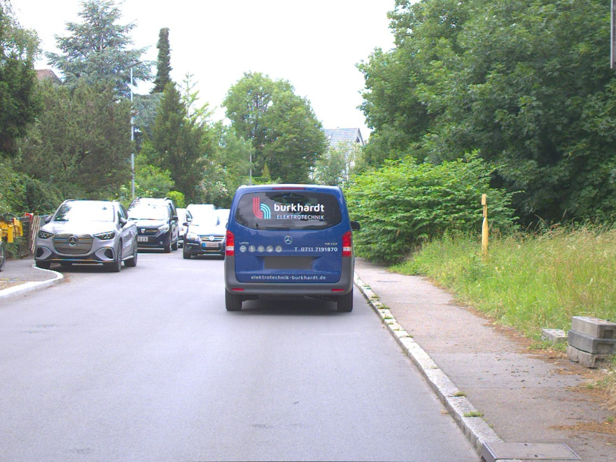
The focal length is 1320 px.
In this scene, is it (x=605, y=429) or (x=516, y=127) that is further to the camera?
(x=516, y=127)

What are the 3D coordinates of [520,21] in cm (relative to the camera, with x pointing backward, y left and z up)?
(-3532, -568, 557)

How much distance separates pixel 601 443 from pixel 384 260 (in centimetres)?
2568

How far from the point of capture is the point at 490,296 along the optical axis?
66.4ft

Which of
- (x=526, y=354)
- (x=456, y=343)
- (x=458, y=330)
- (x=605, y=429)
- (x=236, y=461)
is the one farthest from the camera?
(x=458, y=330)

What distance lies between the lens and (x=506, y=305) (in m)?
17.7

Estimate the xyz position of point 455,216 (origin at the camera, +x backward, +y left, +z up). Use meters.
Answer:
(-31.07, -3.46, 0.34)

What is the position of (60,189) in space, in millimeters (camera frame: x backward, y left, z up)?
(-41858, 7875, 1313)

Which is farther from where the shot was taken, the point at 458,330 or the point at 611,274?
the point at 611,274

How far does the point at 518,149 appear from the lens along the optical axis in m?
37.0

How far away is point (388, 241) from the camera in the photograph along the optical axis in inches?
1290

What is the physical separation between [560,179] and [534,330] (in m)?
18.8

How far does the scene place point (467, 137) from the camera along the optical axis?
3772 centimetres

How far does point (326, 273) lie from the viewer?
1805 cm

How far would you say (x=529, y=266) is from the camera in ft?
73.4

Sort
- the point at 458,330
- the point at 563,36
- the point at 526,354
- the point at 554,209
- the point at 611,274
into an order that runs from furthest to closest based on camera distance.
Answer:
the point at 554,209 > the point at 563,36 > the point at 611,274 > the point at 458,330 > the point at 526,354

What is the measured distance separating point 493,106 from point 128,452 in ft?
90.9

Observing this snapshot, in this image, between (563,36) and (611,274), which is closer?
(611,274)

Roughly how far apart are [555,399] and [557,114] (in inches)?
937

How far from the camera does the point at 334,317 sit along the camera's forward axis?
61.0 ft

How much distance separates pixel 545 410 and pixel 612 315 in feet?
16.9

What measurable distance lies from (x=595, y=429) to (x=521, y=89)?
2637cm

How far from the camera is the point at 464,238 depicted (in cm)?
3113
